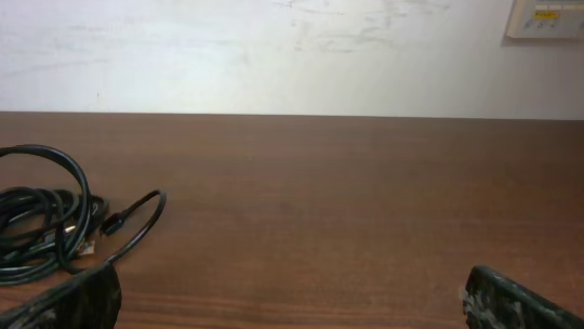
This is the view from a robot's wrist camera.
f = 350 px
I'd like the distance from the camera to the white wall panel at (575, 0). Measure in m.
Approximately 0.526 m.

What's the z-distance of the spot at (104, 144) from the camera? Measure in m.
Roughly 0.534 m from the viewpoint.

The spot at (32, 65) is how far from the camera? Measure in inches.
About 23.4 in.

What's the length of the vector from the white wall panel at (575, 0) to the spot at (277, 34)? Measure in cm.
Approximately 45.8 cm.

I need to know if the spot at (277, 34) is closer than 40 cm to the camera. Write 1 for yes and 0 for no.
0

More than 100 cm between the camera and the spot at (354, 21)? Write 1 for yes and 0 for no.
0

